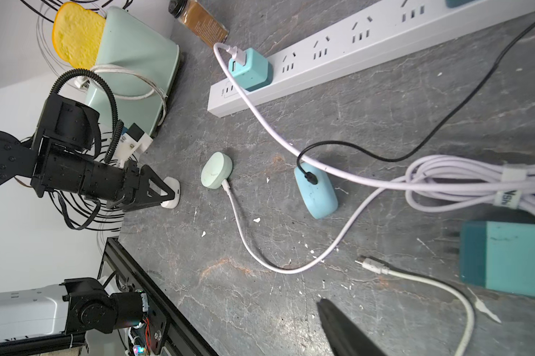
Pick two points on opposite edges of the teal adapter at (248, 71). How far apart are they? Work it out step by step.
Real span ≈ 5.1 cm
Endpoints: (235, 80), (267, 60)
Apparent span = √((267 - 235)² + (80 - 60)²) = 38 px
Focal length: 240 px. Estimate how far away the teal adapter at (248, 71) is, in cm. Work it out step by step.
Distance = focal length × real span / apparent span = 240 × 5.1 / 38 = 32.2 cm
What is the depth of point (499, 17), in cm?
20.4
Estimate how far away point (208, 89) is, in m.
0.54
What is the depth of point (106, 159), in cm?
37.7
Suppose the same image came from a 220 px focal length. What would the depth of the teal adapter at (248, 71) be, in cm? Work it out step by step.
Distance = focal length × real span / apparent span = 220 × 5.1 / 38 = 29.5 cm
